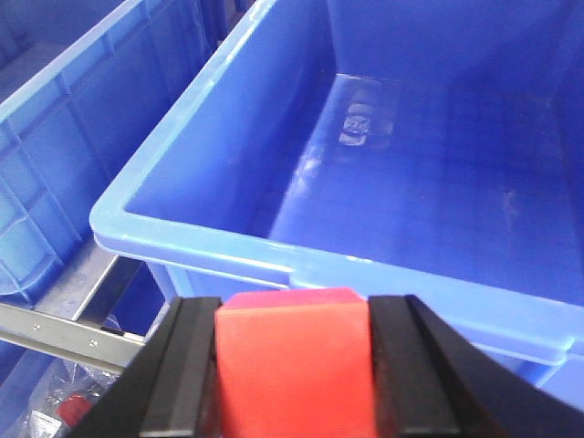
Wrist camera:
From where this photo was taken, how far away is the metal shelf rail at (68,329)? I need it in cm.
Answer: 37.1 centimeters.
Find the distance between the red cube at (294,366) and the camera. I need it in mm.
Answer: I'd estimate 93 millimeters.
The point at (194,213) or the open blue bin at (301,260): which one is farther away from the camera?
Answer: The point at (194,213), it's more distant.
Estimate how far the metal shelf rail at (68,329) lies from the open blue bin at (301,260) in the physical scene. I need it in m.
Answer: The distance is about 0.251 meters.
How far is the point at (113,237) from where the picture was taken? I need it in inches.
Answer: Looks like 9.3 inches.
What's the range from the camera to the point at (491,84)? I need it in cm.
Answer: It's about 59.3 centimeters away.
